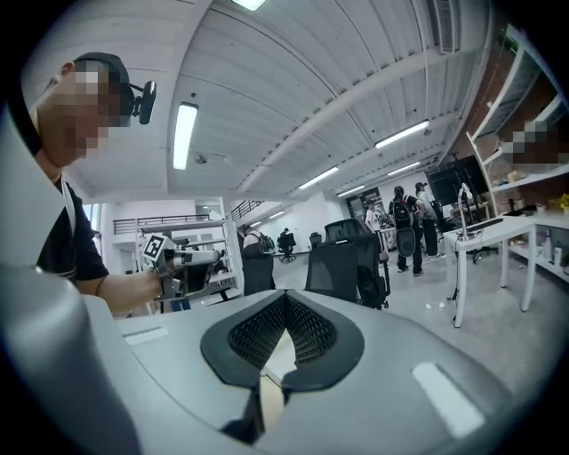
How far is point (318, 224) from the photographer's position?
4719mm

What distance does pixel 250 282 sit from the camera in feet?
4.658

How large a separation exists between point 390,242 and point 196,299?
17.719 ft

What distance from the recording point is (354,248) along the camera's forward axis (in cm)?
82.1

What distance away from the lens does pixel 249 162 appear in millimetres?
2679

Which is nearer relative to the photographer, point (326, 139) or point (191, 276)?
point (191, 276)

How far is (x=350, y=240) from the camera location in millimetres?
951

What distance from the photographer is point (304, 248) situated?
503.4cm

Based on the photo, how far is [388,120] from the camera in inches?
73.16

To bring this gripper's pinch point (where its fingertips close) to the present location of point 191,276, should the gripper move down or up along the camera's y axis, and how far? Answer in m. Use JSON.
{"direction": "down", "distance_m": 0.070}

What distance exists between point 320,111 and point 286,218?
391.2cm

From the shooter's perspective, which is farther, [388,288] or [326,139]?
[326,139]

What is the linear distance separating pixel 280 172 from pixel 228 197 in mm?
1619

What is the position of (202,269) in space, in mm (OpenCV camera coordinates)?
(-203, 106, 286)

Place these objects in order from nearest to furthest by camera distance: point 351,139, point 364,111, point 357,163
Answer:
point 364,111 → point 351,139 → point 357,163

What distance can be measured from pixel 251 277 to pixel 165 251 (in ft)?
4.250

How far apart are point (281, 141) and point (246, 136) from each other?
26.26 inches

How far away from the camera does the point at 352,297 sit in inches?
27.87

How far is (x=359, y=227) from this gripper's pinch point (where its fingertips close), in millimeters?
1042

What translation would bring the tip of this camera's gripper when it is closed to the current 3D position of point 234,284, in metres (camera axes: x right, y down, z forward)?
(-1.336, 1.472, 3.070)

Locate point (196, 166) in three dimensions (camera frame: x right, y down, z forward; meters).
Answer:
(-1.831, -1.205, 2.294)

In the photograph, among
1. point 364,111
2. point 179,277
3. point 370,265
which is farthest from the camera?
point 364,111

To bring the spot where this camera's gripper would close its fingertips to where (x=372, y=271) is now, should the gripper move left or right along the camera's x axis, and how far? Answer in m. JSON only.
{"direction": "right", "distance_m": 0.702}

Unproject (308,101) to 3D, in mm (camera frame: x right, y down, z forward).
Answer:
(324, -1779, 1499)

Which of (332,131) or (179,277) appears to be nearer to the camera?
(179,277)

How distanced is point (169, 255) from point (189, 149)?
8.191 ft

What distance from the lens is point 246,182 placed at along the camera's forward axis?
3384 mm
